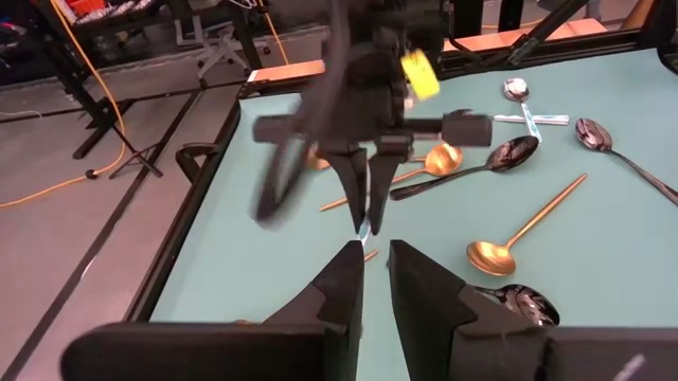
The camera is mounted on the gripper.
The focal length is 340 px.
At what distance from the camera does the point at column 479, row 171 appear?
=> 45.7 centimeters
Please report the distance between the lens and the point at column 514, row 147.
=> 44.8 centimeters
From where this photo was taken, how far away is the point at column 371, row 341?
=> 33.3 centimeters
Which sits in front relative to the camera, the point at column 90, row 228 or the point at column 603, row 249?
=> The point at column 603, row 249
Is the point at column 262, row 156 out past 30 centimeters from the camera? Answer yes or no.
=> Yes
